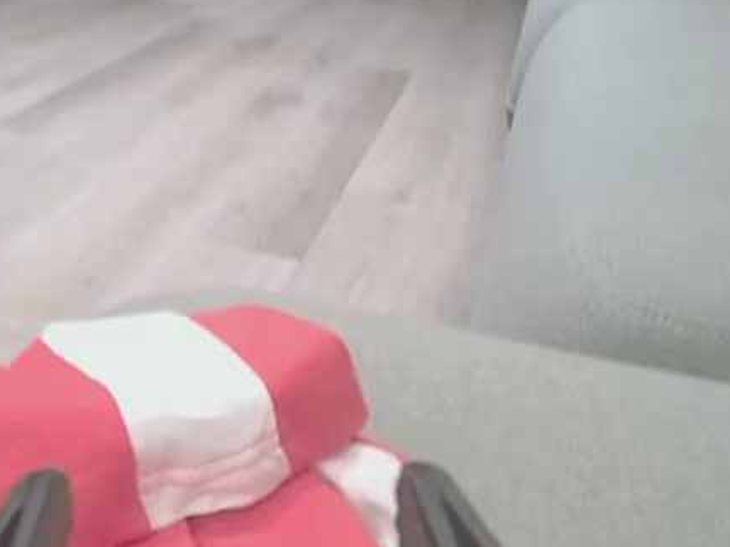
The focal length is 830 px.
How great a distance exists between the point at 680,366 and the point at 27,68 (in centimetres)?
190.3

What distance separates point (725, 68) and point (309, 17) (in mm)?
2071

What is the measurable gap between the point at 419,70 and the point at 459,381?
2152mm

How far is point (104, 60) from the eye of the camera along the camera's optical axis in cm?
216.8

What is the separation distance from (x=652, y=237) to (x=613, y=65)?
47.4 cm

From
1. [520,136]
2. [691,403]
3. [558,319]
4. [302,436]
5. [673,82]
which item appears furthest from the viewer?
[520,136]

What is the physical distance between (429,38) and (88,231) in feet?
5.754

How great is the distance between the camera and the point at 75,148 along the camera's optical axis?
1586mm

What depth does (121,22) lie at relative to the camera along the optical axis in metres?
2.563

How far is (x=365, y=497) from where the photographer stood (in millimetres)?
228

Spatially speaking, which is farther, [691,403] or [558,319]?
[558,319]

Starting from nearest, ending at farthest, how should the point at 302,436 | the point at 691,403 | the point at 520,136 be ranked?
the point at 302,436 → the point at 691,403 → the point at 520,136

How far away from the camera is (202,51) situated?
92.21 inches

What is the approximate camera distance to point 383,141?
184.7 centimetres

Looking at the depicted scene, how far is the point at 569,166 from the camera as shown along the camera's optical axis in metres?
0.771

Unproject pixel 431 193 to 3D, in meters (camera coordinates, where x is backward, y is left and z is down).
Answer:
(-1.616, -0.115, -0.141)

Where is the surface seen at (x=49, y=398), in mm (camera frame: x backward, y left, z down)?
(-198, 79, 31)

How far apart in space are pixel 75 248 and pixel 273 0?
2.068 metres

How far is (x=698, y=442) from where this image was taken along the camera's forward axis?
0.344 meters

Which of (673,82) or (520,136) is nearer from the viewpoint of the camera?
(673,82)

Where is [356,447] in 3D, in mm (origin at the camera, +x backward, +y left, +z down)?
(-244, 2, 52)

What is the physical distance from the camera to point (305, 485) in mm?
225

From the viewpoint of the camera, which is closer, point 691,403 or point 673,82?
point 691,403
